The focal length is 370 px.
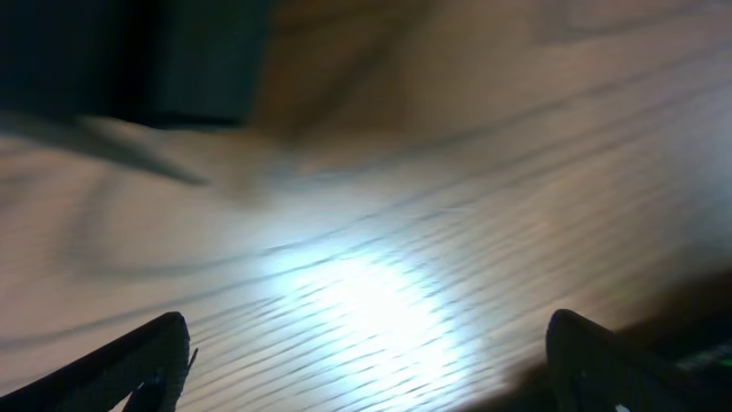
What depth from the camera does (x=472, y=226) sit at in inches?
7.06

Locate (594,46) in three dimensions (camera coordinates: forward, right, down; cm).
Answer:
(16.6, 10.5, -7.1)

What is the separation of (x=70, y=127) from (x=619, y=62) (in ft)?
0.807

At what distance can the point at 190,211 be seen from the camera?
6.66 inches

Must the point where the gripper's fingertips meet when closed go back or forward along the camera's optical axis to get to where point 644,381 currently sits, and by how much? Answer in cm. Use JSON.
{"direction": "back", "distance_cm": 3.4}

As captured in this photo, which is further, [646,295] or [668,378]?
[646,295]

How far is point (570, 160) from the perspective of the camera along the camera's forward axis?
17.6cm

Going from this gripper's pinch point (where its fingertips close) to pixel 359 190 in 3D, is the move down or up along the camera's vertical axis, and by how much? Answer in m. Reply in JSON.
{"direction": "up", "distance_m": 0.041}

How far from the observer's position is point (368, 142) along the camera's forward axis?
0.168m

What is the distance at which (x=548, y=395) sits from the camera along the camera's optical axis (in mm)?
199

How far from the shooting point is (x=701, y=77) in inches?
6.76

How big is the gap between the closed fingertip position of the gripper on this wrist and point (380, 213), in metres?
0.086

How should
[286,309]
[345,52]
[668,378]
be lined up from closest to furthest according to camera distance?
[668,378]
[345,52]
[286,309]

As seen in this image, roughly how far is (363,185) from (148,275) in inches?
4.32

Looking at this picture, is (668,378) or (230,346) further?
(230,346)

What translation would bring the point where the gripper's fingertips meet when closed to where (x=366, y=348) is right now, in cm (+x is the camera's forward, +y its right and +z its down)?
(9.4, 0.2, 3.9)

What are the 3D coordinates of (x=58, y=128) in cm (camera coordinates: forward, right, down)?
(15.8, -13.1, -3.2)

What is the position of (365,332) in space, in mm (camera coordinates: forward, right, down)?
(187, 1, 65)

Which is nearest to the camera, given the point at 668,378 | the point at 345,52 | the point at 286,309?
the point at 668,378

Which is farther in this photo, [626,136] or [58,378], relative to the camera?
[626,136]

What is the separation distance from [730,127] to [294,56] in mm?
209

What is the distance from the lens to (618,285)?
19.0 cm

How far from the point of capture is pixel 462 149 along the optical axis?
0.172m

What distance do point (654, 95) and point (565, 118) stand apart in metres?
0.044

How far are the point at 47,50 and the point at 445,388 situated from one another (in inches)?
9.51

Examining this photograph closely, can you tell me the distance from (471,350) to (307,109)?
14.6cm

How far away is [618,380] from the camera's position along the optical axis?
6.4cm
